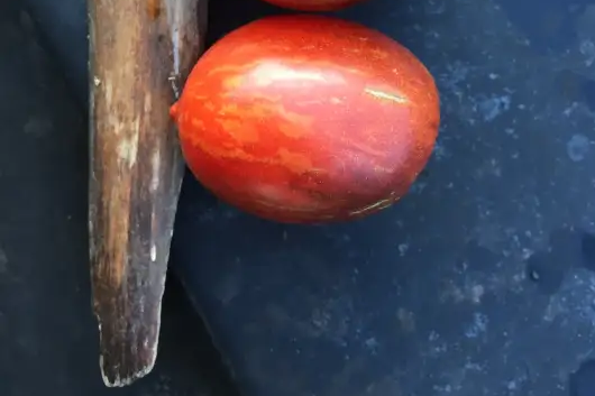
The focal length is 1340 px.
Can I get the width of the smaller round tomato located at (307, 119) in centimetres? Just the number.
3.8
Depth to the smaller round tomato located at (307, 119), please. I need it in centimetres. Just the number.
24.3
